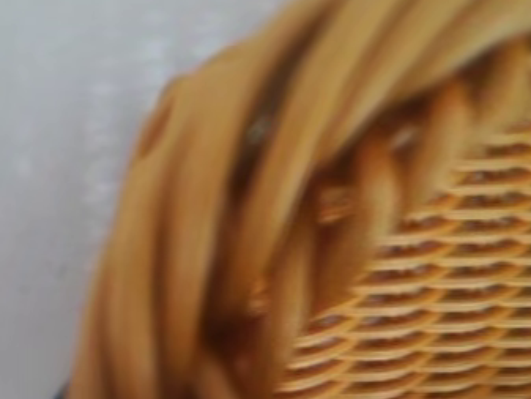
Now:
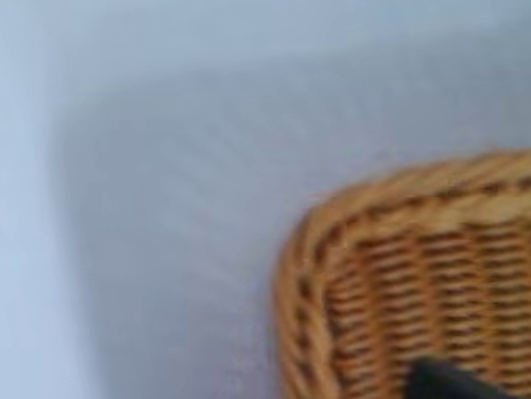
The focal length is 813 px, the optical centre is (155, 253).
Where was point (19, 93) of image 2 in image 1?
out of view
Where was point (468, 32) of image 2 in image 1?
out of view
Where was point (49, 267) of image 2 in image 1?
out of view
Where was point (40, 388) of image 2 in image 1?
out of view
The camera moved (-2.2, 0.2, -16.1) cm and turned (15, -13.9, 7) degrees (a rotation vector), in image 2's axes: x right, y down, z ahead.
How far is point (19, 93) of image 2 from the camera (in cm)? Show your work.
Same point in image 1: out of view, so can't triangulate
Depth: about 28.9 cm
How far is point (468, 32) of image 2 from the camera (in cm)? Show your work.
Same point in image 1: out of view, so can't triangulate
Depth: about 30.5 cm
